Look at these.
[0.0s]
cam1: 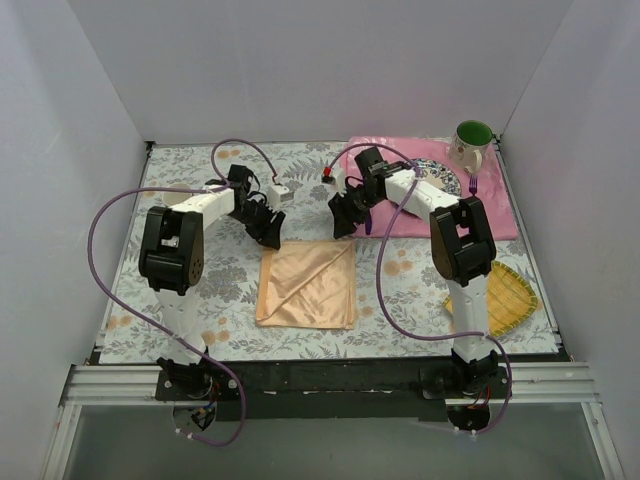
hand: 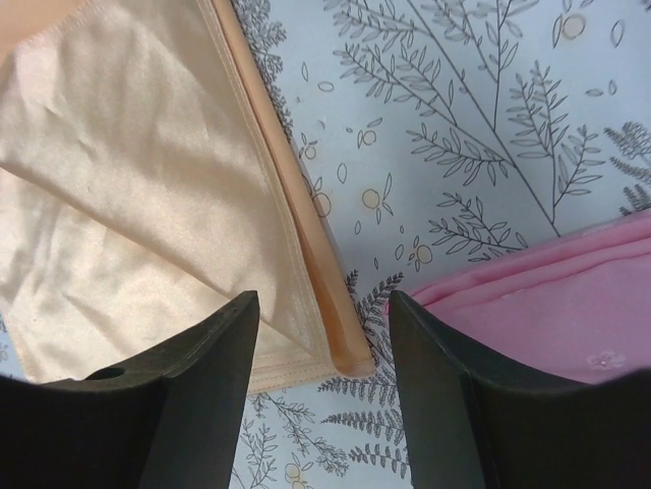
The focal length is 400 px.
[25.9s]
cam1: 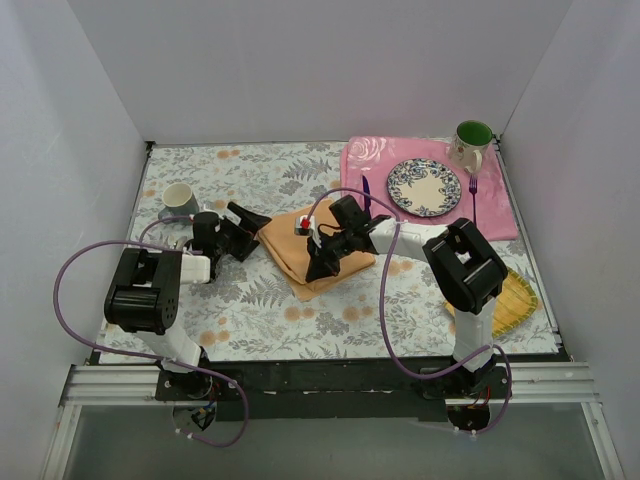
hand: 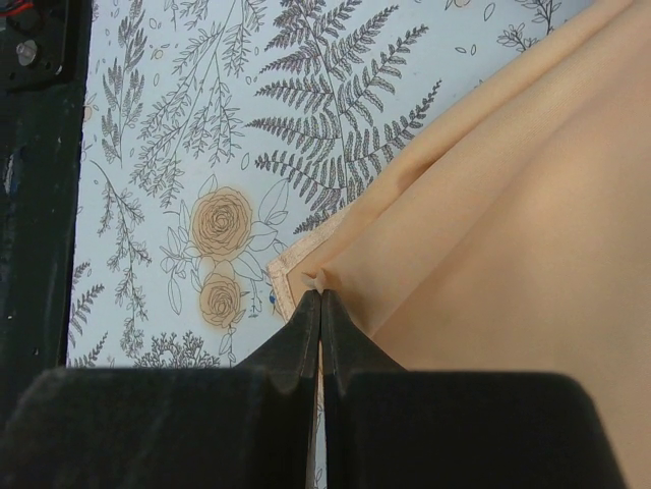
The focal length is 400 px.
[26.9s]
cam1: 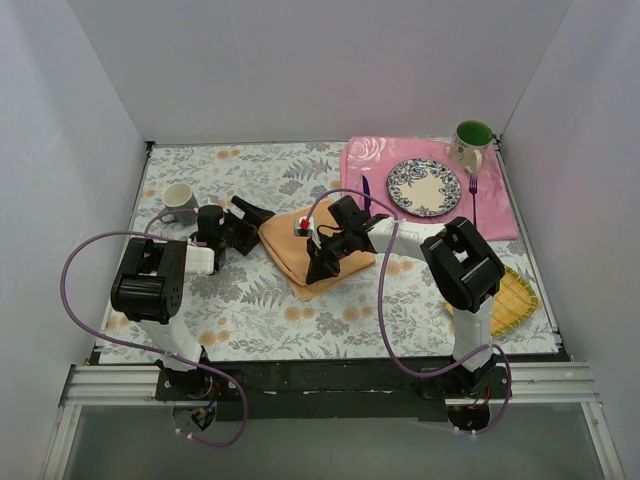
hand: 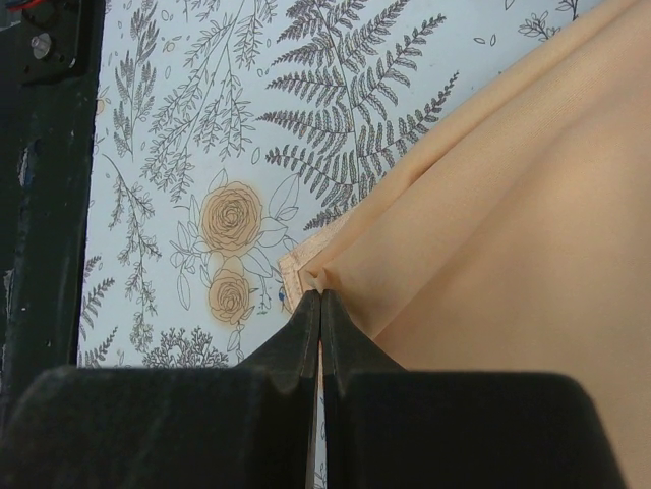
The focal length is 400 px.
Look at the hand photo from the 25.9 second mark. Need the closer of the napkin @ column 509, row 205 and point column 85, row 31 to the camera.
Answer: the napkin @ column 509, row 205
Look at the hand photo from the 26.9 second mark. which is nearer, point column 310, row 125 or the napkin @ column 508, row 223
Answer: the napkin @ column 508, row 223
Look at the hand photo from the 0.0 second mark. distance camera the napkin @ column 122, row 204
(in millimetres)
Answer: 229 millimetres
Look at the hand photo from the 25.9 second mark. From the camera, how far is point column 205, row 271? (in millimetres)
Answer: 216 millimetres
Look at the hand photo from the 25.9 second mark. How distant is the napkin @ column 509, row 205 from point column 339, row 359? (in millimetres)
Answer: 103 millimetres
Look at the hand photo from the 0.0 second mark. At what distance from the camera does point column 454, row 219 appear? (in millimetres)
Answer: 168 millimetres
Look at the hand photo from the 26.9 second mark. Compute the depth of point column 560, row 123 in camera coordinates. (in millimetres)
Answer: 140 millimetres
